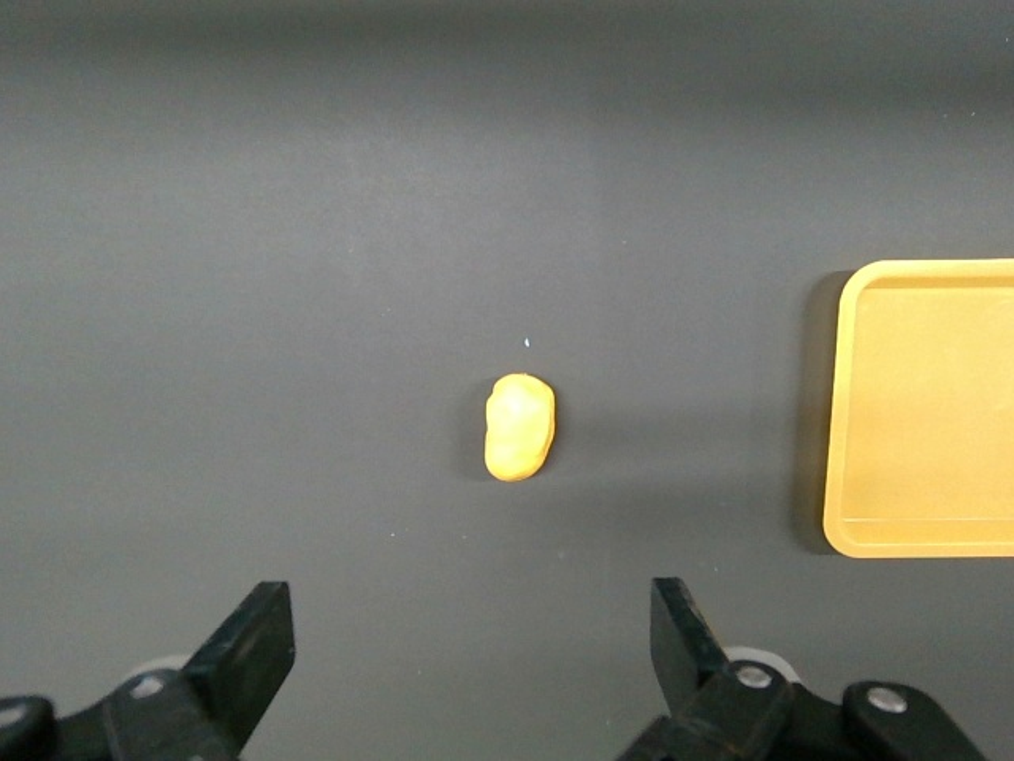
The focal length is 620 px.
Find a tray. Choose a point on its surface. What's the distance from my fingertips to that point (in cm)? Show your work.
Where the fingertips would meet: at (473, 619), depth ~ 16.4 cm
Tray: at (921, 451), depth ~ 54.4 cm
Forward = object depth - fingertip depth = 54.4 - 16.4 = 38.0 cm
Right of the fingertips ~ 37.6 cm
Down from the fingertips ~ -0.5 cm
Distance = sqrt(forward**2 + right**2 + down**2) = sqrt(38.0**2 + 37.6**2 + (-0.5)**2) = 53.5 cm
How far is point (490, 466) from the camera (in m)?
0.524
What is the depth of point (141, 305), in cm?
53.8
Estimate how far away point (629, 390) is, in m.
0.546
